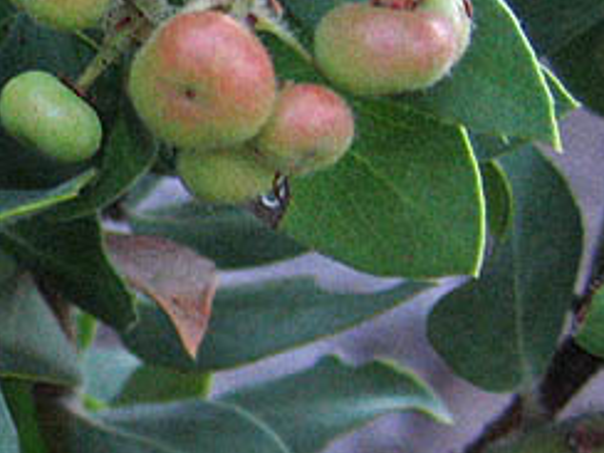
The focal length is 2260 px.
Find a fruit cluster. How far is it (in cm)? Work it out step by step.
Location: (221, 70)
Edges: (18, 75), (444, 75)
Size in the image = 444 - 18 = 426 px
Physical size ≈ 2.7 cm
Depth = focal length · physical size / size in the image = 2260 · 2.7 / 426 = 14.3 cm
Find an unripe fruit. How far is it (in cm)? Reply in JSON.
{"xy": [387, 48], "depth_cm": 14.1}
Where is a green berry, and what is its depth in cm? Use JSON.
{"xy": [201, 82], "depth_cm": 13.8}
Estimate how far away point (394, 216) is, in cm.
16.0
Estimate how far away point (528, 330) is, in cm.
20.4
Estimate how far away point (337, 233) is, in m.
0.163
